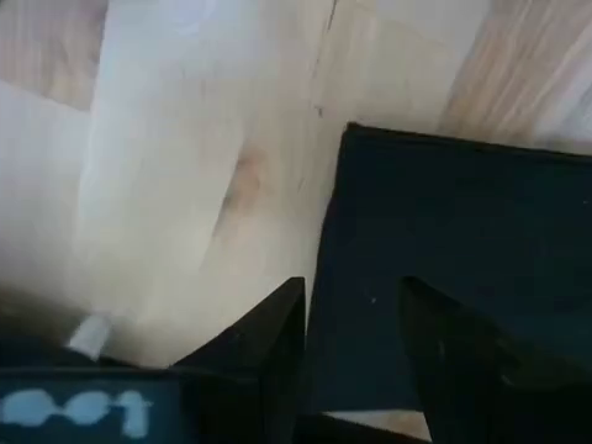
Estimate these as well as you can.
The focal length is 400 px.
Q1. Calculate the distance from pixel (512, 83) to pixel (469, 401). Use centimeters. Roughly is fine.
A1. about 9 centimeters

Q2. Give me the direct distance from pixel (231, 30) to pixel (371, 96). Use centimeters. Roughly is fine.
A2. about 4 centimeters

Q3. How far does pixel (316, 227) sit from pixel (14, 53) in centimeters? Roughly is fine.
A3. about 10 centimeters

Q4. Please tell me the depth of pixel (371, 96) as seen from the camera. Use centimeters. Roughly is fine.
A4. about 12 centimeters

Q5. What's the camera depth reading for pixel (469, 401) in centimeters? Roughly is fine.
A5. about 7 centimeters

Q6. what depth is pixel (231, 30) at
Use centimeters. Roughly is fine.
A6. about 11 centimeters

